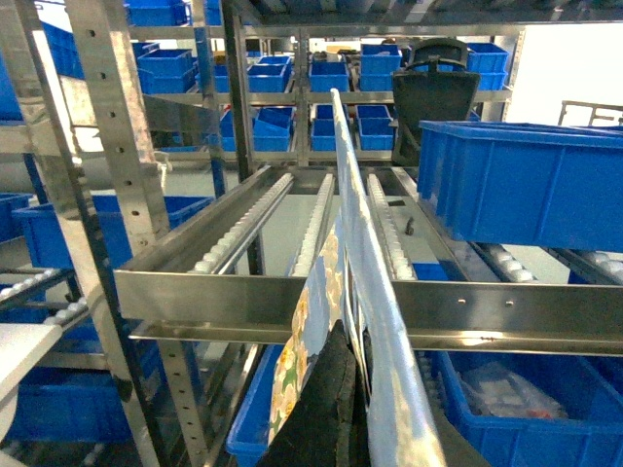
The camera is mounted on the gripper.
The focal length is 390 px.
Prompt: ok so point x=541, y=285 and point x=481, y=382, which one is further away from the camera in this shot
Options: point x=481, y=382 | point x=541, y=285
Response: point x=481, y=382

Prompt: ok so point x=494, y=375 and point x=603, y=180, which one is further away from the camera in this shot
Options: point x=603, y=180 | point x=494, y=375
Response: point x=494, y=375

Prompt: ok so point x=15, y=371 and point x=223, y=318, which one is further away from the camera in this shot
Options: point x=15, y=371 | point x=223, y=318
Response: point x=15, y=371

